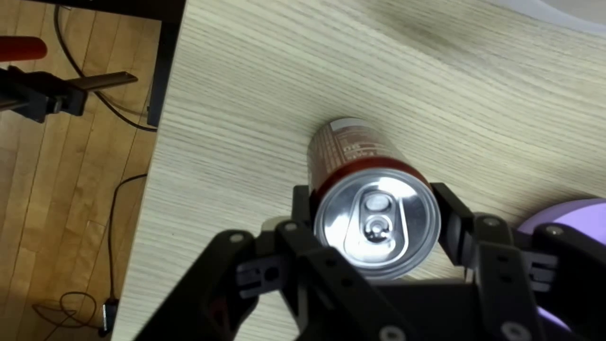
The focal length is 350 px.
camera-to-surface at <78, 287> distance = 1173mm
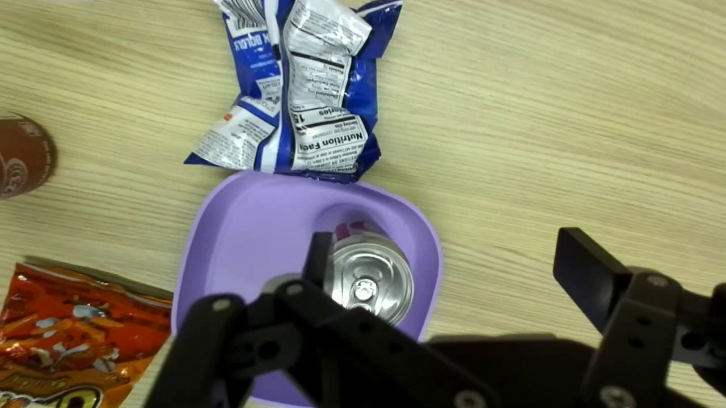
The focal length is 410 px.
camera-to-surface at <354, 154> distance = 261mm
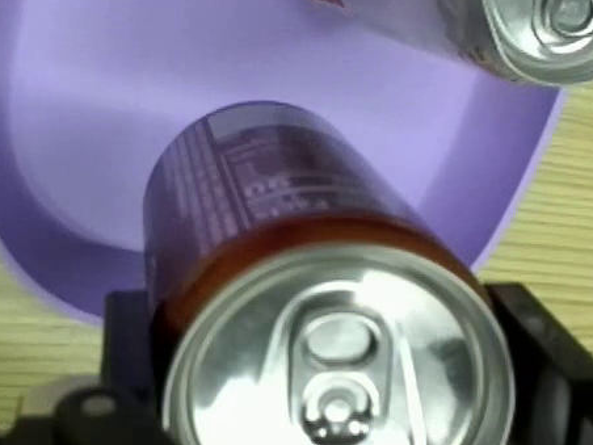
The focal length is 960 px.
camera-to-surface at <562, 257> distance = 391mm
